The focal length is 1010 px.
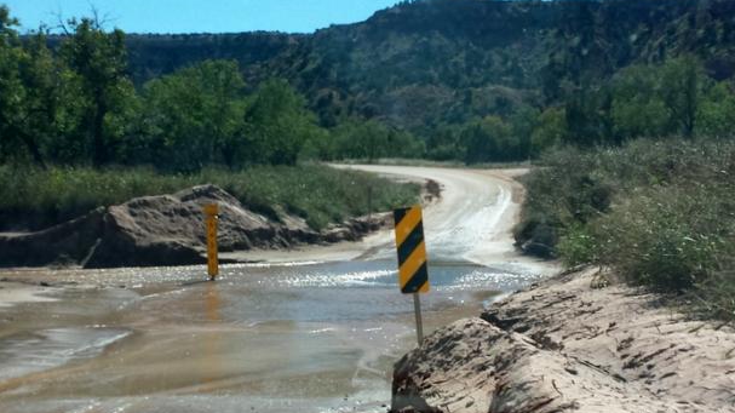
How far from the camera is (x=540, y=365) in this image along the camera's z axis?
6.48m

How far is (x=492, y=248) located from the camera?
26247 millimetres

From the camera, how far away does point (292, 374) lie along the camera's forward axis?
10037 millimetres

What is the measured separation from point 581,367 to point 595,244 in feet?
18.8

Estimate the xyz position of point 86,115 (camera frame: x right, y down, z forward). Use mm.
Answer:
(-10767, -3481, 38623)

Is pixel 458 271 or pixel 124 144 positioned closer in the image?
pixel 458 271

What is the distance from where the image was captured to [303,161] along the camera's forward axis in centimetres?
4851

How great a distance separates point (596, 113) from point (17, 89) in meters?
29.1

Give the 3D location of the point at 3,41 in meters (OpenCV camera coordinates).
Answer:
(-13.32, -6.02, 36.76)

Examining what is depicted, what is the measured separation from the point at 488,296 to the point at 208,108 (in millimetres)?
26559

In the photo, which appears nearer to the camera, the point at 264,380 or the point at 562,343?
the point at 562,343

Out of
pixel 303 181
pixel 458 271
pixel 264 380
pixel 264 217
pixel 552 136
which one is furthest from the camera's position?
pixel 552 136

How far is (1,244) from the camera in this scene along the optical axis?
78.7 ft

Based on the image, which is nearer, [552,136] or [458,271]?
[458,271]

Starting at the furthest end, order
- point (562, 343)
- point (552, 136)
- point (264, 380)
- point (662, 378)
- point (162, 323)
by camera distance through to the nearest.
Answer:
point (552, 136)
point (162, 323)
point (264, 380)
point (562, 343)
point (662, 378)

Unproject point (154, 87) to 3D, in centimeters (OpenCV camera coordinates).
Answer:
(-912, -508, 4320)

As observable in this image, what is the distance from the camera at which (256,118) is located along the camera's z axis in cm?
4507

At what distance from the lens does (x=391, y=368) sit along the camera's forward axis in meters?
10.4

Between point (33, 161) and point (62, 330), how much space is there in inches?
960

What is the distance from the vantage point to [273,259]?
24.3 metres

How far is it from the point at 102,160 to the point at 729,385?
35.8 meters

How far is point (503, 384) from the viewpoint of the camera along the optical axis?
6459 millimetres

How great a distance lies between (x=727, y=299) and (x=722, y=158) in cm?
478
